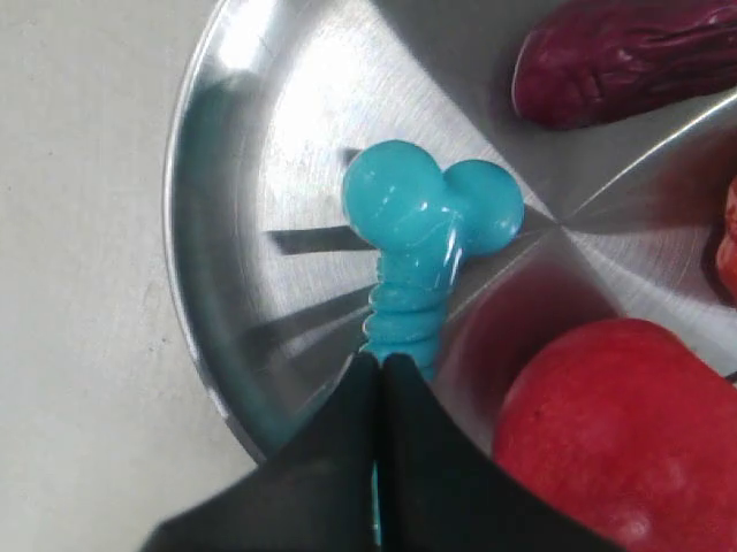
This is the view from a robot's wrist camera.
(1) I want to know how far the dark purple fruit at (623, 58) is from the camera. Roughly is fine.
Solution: 6 inches
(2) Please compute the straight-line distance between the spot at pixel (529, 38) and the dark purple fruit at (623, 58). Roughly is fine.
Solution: 1 inch
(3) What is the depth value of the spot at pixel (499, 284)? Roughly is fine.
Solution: 8 inches
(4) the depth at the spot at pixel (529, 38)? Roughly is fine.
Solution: 7 inches
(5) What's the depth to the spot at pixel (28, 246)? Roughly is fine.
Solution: 8 inches
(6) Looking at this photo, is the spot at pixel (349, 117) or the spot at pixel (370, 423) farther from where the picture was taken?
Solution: the spot at pixel (349, 117)
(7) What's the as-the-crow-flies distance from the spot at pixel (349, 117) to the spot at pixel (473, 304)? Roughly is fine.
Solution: 3 inches
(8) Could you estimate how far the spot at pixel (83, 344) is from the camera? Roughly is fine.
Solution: 8 inches
